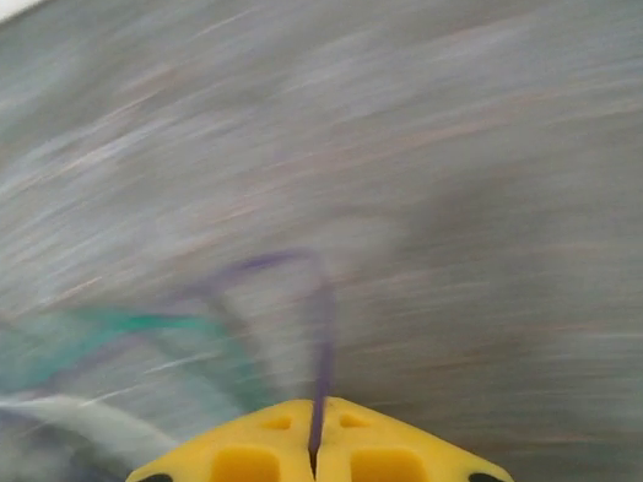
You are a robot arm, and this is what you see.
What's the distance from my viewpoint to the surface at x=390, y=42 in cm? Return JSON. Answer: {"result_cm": 9.3}
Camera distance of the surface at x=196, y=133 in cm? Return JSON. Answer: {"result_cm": 10.6}
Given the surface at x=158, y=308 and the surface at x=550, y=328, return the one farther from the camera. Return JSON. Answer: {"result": "surface at x=158, y=308"}
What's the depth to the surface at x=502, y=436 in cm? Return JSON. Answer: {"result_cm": 8.8}
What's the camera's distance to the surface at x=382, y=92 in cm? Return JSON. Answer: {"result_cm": 9.4}
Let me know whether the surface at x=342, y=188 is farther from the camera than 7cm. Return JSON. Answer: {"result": true}
